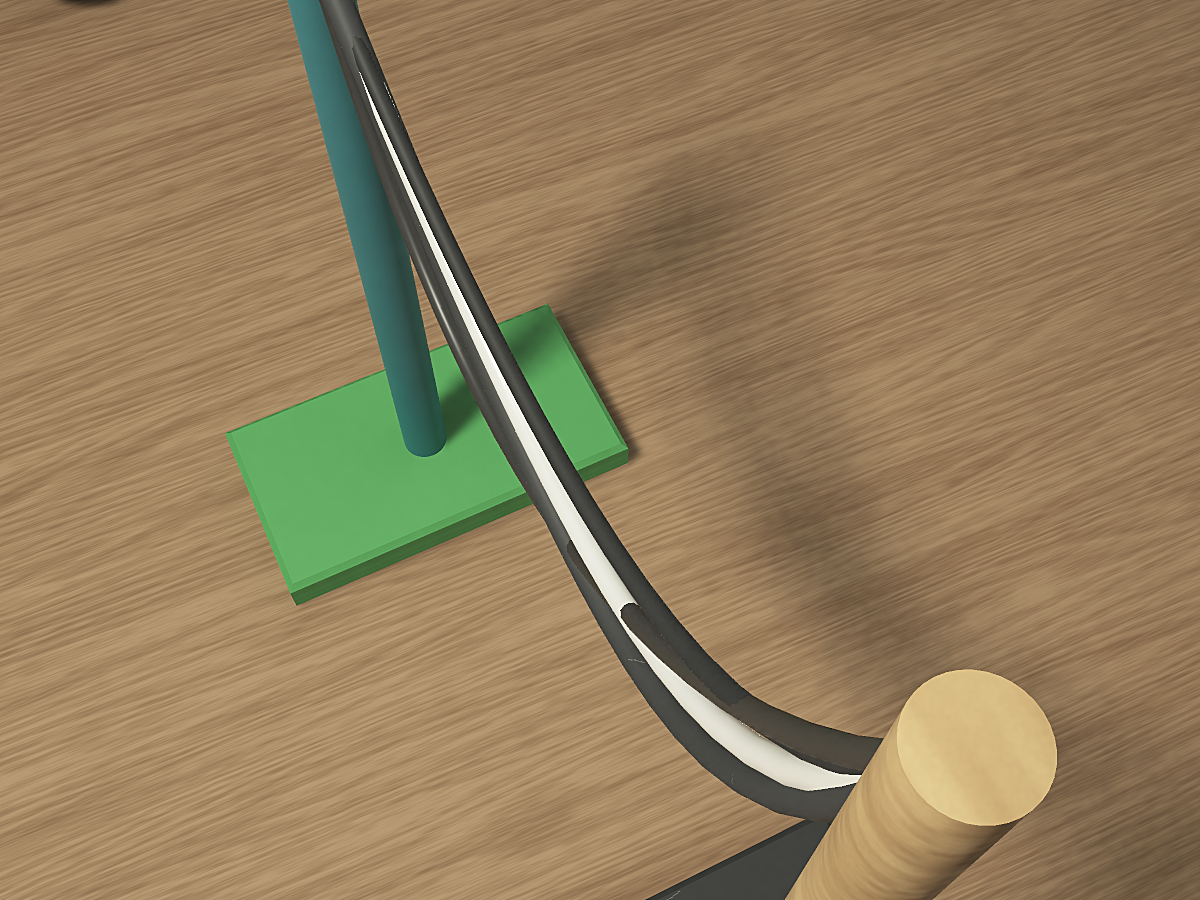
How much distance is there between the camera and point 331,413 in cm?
50.1

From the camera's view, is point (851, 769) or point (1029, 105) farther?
point (1029, 105)

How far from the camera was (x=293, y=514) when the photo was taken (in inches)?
19.02

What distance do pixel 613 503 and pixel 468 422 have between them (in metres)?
0.058

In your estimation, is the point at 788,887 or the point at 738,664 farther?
the point at 738,664

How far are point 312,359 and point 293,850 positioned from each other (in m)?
0.180

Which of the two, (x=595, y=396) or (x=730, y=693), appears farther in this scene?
(x=595, y=396)

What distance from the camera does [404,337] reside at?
42.5cm

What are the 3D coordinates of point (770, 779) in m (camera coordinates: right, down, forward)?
(0.024, 0.047, 0.203)

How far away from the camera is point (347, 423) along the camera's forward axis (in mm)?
499

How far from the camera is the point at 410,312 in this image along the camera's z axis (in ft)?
1.368

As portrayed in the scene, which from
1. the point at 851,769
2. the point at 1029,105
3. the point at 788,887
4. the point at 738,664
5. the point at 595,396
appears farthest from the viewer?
the point at 1029,105

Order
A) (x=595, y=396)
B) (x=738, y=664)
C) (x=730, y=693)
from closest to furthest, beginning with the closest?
(x=730, y=693) → (x=738, y=664) → (x=595, y=396)

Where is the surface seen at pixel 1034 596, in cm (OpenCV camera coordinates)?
(14.8, 5.0, 48.5)

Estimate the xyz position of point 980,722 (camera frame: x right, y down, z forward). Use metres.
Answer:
(0.034, 0.025, 0.129)

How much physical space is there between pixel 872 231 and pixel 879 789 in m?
0.443

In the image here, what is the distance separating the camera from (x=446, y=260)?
11.27 inches

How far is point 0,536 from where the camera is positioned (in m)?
0.496

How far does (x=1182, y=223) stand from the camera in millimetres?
557

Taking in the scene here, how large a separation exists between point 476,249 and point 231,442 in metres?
0.123

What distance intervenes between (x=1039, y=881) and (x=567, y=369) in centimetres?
23.0

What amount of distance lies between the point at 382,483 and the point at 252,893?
0.455ft

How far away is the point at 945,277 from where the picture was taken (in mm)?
546
